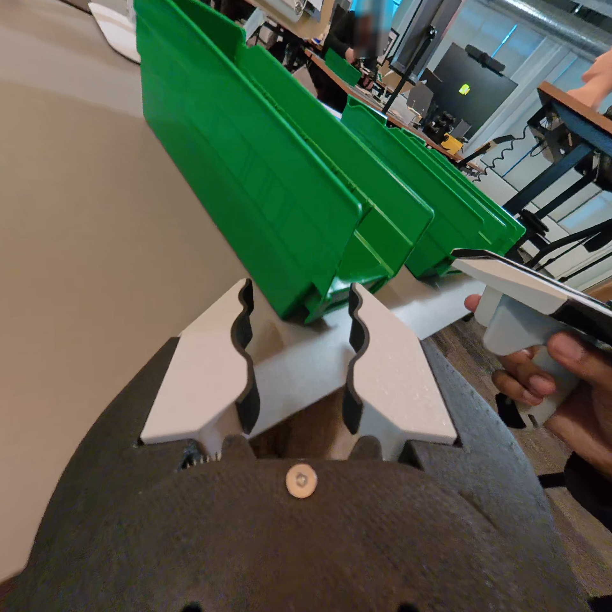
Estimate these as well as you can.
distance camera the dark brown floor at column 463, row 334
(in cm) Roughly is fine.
Close to 197 centimeters.
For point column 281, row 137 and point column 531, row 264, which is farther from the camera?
Point column 531, row 264.
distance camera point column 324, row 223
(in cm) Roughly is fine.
The depth is 13 centimeters.
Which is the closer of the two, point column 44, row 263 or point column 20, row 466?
Closer: point column 20, row 466
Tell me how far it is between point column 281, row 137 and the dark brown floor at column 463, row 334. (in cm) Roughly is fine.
roughly 223 centimeters
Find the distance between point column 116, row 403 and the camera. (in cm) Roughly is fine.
About 7 centimeters.
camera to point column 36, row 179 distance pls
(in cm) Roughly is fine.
16 centimeters or so.
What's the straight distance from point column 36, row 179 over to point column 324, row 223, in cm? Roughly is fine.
Straight line: 19 centimeters.
